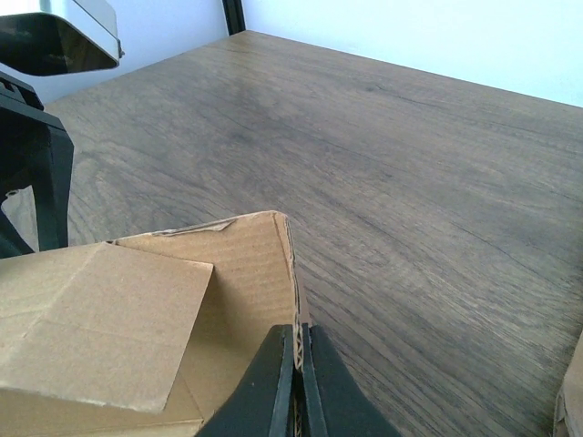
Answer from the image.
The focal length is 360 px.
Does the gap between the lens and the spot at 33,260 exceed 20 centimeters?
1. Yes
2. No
2
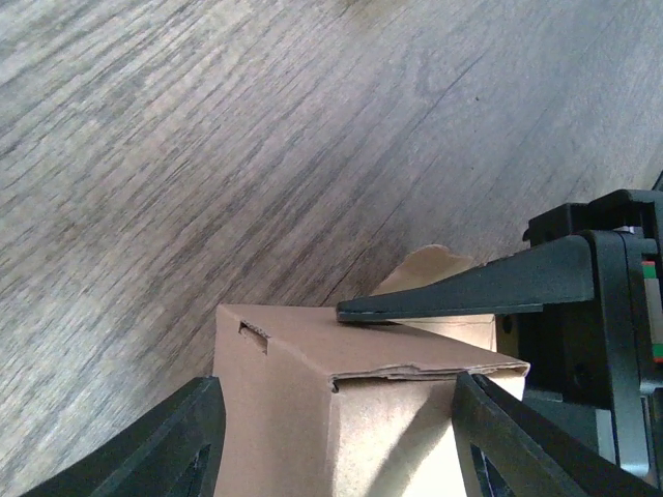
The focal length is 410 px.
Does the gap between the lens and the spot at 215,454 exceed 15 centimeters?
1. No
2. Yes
1
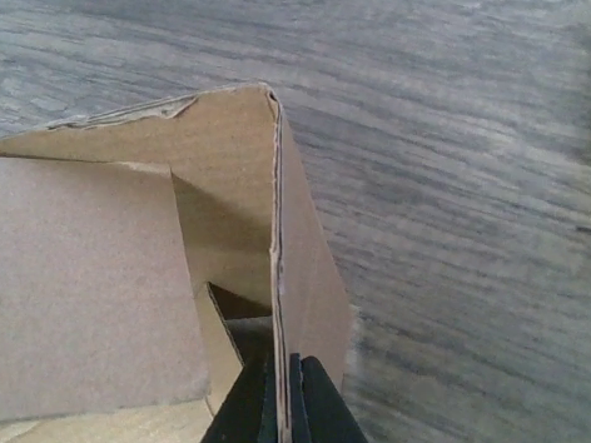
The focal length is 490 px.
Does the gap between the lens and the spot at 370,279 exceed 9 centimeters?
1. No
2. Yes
2
